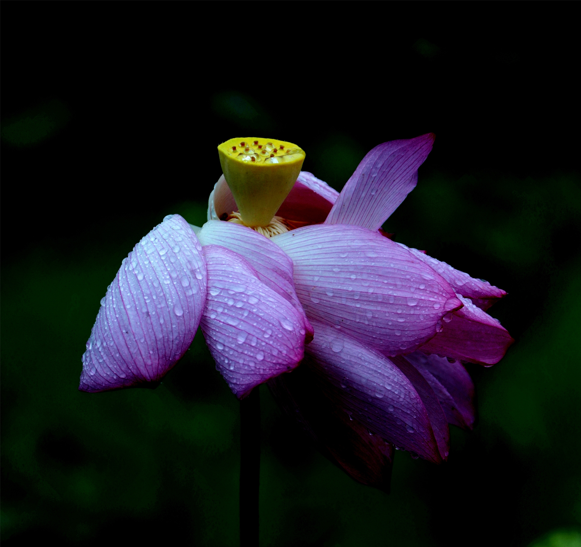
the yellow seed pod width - 3.3 cm
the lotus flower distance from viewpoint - 31.7 cm
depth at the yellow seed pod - 33.9 cm
